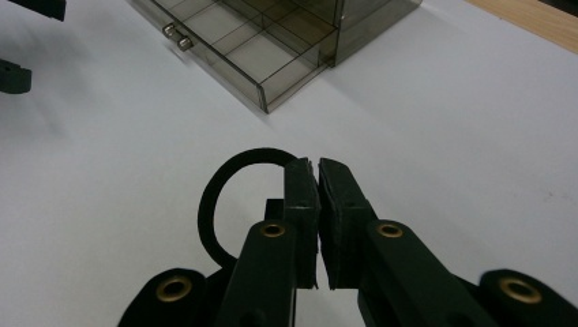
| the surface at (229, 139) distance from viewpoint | 23 cm. |
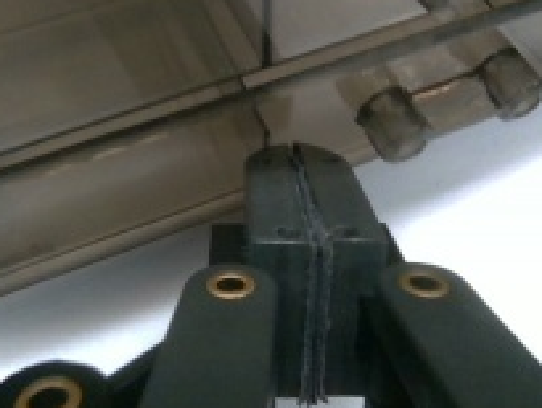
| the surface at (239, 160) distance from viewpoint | 10 cm. |
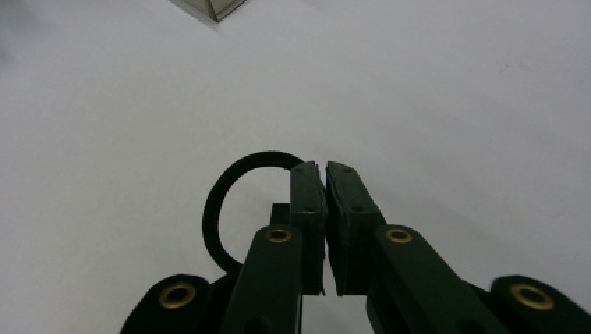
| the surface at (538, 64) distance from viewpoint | 19 cm. |
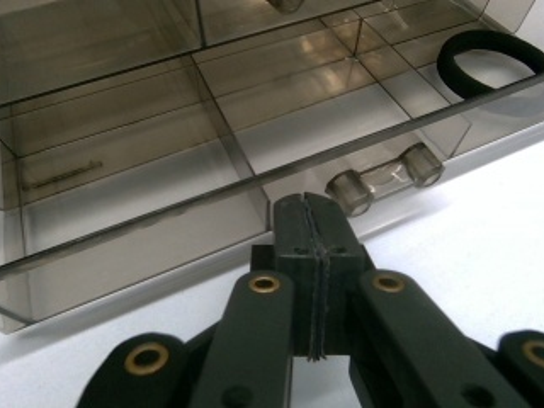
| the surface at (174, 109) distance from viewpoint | 15 cm. |
